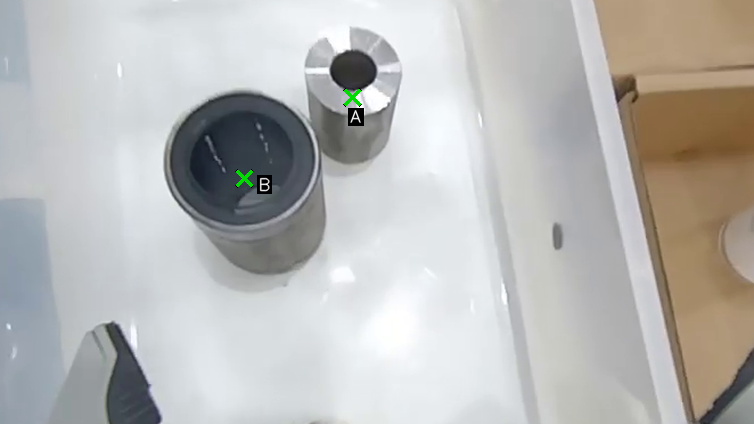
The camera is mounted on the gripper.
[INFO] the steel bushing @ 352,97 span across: 0.035 m.
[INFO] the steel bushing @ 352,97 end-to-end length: 0.055 m.
